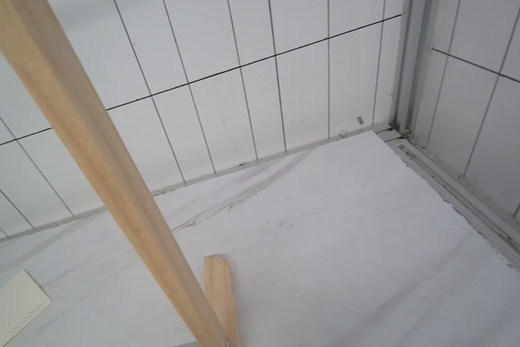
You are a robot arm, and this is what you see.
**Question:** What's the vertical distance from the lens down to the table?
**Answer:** 258 mm

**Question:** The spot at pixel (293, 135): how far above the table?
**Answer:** 16 mm

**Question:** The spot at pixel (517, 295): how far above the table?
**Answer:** 0 mm

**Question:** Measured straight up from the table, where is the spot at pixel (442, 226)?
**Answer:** 0 mm

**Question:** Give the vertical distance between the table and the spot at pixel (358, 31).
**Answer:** 134 mm

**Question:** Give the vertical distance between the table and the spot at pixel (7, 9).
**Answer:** 261 mm

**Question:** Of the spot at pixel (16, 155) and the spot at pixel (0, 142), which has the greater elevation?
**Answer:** The spot at pixel (0, 142)

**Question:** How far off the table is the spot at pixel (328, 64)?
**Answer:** 106 mm

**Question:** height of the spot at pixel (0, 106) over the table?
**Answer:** 181 mm

